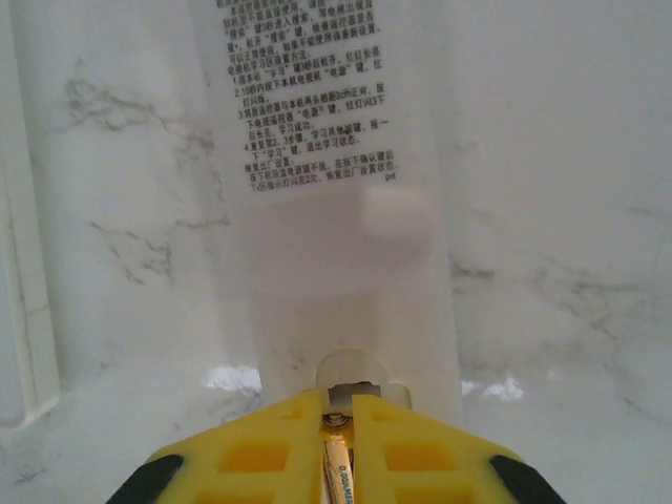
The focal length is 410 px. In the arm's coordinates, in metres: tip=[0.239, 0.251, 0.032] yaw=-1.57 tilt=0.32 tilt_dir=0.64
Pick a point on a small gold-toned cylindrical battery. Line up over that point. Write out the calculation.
Small gold-toned cylindrical battery: at (338, 466)
Where the gripper would land: (345, 396)
Offset right in the picture: about -0.001 m
Offset up in the picture: about -0.015 m
Picture right, in the arm's axes = (cos(yaw), sin(yaw)) = (cos(-1.57), sin(-1.57)) = (0.001, -1.000)
Picture up, in the arm's axes = (-sin(yaw), cos(yaw)) = (1.000, 0.001)
Move = offset right * picture right + offset up * picture up = -0.001 * (0.001, -1.000) + (-0.015) * (1.000, 0.001) = (-0.015, 0.001) m
New position = tip + move = (0.239, 0.251) + (-0.015, 0.001) = (0.224, 0.252) m
Length of the move = sqrt((-0.015)^2 + 0.001^2) = 0.015 m
Lined up already (within 0.02 m)? 0.015 < 0.02, so yes
